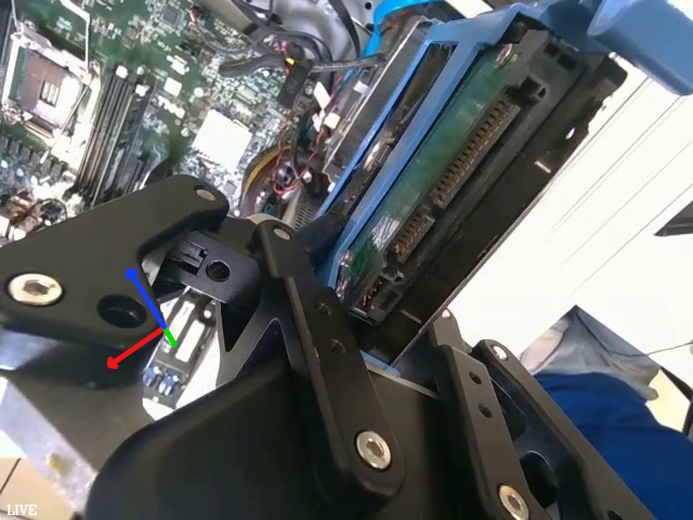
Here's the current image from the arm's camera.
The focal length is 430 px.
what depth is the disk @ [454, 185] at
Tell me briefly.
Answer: About 10.2 centimeters.
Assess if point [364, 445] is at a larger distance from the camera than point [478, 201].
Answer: No.
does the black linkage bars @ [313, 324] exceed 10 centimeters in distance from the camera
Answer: No.
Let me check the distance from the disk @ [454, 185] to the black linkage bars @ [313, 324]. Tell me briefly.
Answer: Just about 4.8 centimeters.
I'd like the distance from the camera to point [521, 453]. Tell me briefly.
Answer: I'd say 10.2 centimeters.
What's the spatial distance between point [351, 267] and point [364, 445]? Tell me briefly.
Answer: My estimate is 6.5 centimeters.
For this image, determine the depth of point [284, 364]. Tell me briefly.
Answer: 8.3 centimeters.
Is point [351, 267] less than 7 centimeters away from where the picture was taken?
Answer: No.
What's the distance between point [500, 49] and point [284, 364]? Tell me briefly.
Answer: My estimate is 8.5 centimeters.
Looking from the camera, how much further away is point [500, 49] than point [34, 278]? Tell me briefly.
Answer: 3.4 centimeters, approximately.
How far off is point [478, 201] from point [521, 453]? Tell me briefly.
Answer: About 6.1 centimeters, straight-line.
